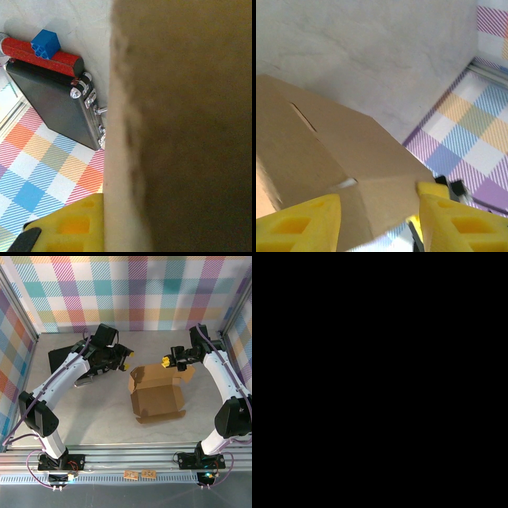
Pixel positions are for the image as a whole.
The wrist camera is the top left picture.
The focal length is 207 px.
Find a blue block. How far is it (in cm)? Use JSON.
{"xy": [44, 43], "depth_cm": 36.3}
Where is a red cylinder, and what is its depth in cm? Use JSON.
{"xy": [52, 62], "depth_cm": 39.2}
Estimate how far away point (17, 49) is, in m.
0.419
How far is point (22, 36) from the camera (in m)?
0.437
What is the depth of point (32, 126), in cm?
87.5
